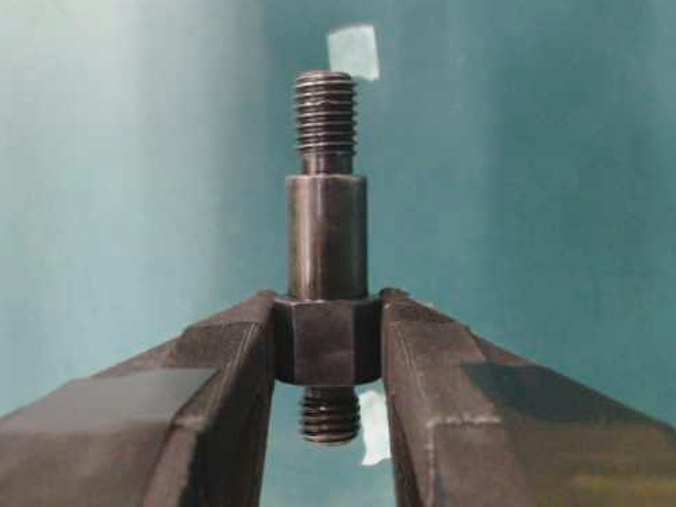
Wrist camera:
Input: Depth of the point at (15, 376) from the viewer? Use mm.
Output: 212
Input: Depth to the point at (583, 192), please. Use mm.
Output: 210
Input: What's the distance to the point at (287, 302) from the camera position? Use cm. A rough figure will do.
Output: 14
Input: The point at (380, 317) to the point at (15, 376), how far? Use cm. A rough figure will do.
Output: 11
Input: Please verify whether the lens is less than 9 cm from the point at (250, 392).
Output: nope
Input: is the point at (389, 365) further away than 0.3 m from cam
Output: nope
